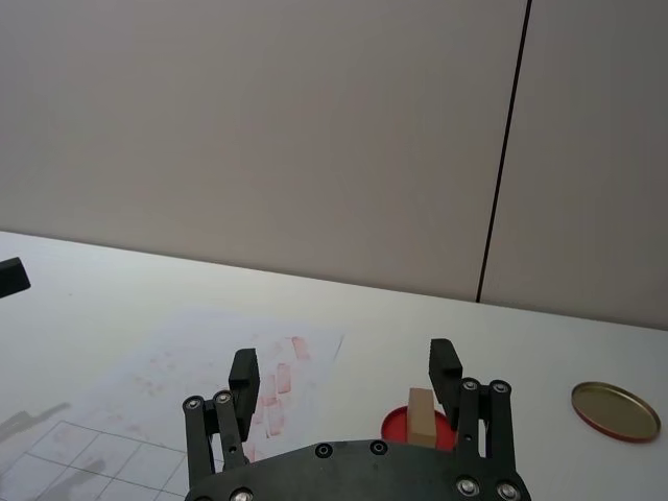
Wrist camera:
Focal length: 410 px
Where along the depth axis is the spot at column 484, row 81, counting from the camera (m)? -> Approximately 0.428 m
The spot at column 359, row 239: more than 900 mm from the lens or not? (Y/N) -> N
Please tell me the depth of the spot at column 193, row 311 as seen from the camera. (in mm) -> Approximately 496 mm
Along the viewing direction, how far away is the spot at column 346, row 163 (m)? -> Approximately 0.506 m
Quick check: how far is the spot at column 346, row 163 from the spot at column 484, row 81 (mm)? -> Approximately 177 mm
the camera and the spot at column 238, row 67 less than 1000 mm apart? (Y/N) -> Y
